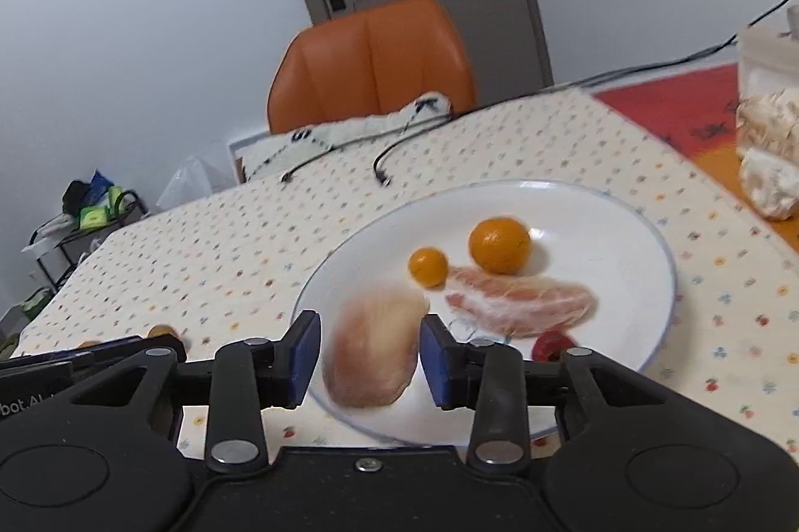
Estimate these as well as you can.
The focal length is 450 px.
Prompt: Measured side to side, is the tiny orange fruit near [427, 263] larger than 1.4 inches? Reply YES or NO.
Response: NO

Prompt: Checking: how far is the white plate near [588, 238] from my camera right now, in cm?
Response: 25.2

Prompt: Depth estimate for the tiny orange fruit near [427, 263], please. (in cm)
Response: 27.8

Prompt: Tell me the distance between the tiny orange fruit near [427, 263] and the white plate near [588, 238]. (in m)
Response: 0.102

